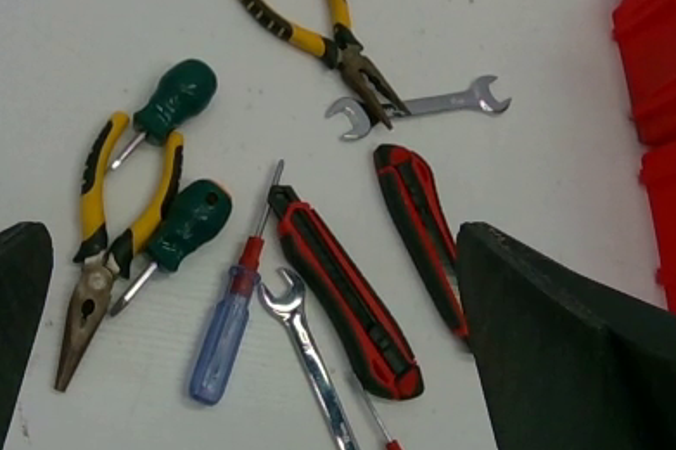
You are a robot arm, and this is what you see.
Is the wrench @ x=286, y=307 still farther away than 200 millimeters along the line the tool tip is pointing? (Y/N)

N

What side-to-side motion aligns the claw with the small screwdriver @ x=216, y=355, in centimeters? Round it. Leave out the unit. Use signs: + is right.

-3

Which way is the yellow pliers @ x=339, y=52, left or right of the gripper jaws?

right

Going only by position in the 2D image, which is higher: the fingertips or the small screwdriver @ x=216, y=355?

the fingertips

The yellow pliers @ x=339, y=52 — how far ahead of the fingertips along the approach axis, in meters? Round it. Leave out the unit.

0.29

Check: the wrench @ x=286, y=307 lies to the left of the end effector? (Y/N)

N

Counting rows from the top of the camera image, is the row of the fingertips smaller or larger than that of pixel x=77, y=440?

smaller

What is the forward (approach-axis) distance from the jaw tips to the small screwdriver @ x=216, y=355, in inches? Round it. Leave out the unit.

3

